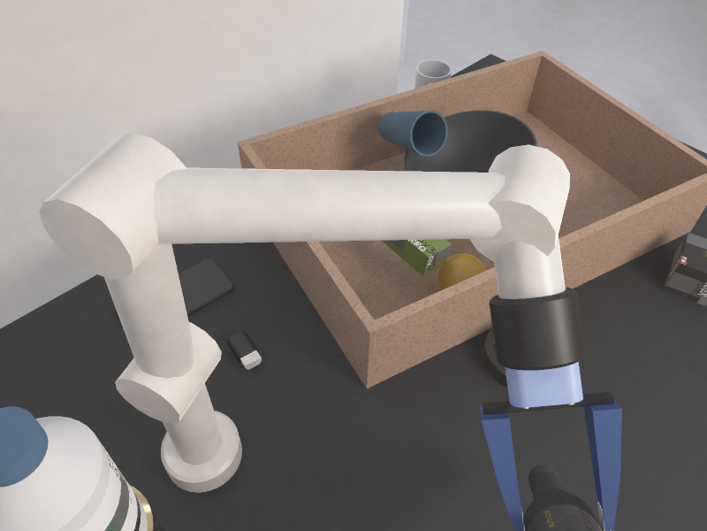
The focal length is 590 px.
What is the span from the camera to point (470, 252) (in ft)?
2.968

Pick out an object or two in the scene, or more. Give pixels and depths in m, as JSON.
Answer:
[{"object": "cup", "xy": [422, 134], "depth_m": 0.919}]

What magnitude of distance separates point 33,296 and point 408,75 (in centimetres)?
172.0

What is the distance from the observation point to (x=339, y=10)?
51.37 inches

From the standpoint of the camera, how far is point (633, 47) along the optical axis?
2579 millimetres

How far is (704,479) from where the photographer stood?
675 millimetres

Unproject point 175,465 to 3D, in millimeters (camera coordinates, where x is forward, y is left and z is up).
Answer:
(641, 194, -217)

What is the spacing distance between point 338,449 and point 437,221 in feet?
1.226

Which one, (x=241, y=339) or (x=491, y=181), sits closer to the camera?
(x=491, y=181)

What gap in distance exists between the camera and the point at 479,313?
763mm

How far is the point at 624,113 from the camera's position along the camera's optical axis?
963 millimetres

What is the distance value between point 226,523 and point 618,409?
421 millimetres

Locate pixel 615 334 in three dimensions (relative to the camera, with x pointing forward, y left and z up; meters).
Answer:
(0.810, -0.360, -0.094)

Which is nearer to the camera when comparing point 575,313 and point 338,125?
point 575,313

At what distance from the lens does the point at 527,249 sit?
442 millimetres

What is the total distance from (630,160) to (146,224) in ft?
2.857

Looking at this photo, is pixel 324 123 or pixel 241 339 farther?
pixel 324 123

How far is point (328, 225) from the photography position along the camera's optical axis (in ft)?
1.323
